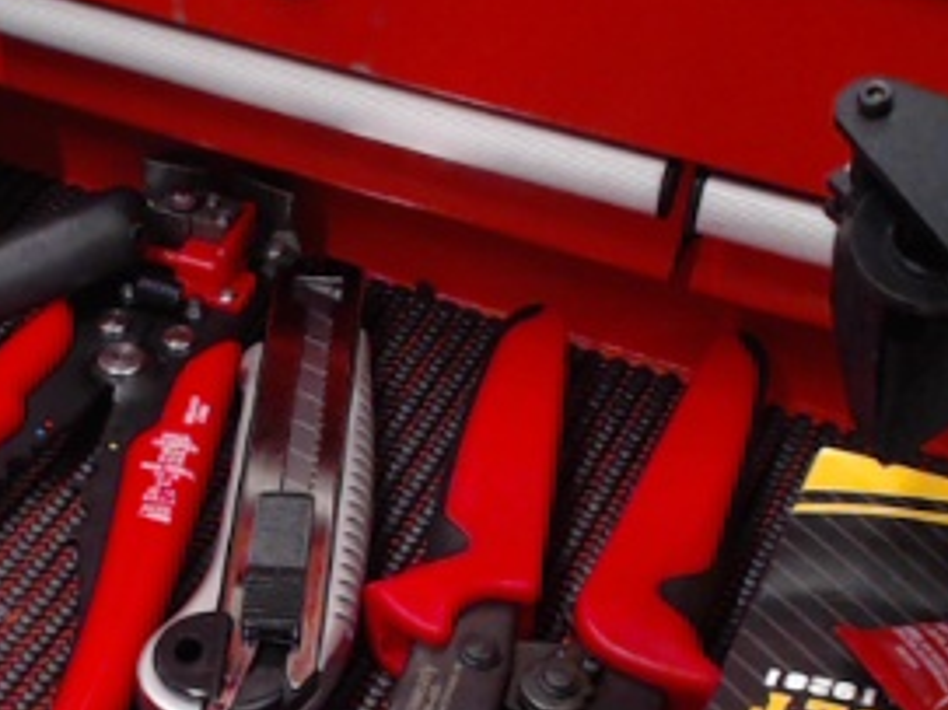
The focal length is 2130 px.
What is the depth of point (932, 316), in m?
0.357
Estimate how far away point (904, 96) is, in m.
0.343
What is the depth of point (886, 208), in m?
0.347
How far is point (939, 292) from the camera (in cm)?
34.9
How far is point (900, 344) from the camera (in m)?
0.358
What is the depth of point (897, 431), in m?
0.380
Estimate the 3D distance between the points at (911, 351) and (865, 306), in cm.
1.5
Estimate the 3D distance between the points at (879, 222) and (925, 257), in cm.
0.9
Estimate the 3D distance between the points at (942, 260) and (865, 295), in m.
0.013
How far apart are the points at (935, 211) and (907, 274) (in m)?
0.018
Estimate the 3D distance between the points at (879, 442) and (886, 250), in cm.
4.6
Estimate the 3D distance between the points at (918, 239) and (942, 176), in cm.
1.4
